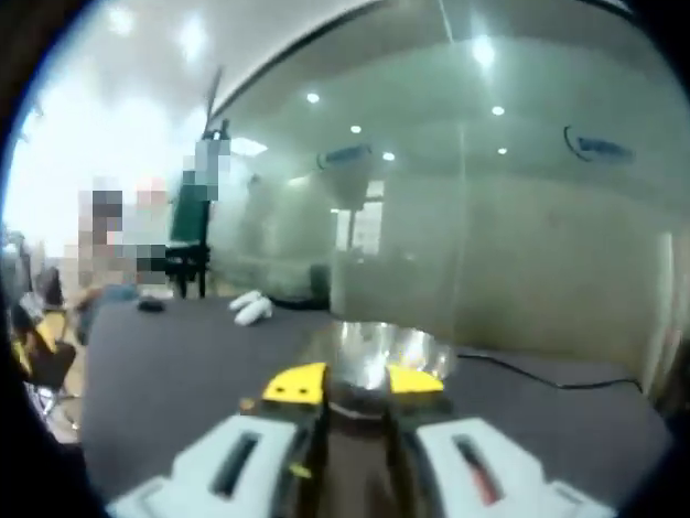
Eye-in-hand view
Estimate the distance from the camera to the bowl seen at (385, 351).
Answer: About 0.324 meters.
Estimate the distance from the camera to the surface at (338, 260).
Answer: About 0.766 meters.
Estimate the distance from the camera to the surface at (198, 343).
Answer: About 0.375 meters.
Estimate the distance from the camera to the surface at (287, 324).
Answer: About 0.578 meters.
